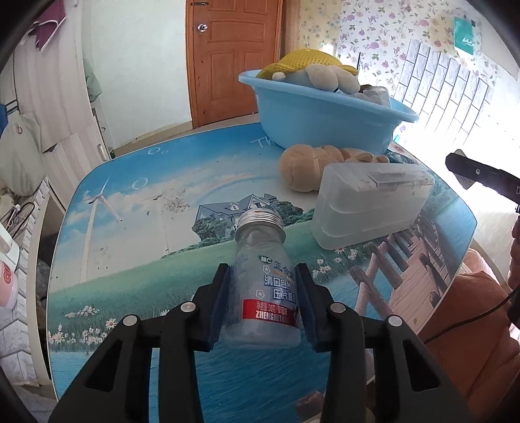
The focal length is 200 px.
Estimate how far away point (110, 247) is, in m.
0.14
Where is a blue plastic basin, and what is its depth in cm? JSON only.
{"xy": [295, 113], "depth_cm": 18.2}
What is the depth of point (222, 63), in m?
1.24
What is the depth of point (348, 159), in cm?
16.5
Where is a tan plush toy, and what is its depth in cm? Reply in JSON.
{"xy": [302, 163], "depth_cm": 16.2}
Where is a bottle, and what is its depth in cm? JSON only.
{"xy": [262, 301], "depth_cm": 8.4}
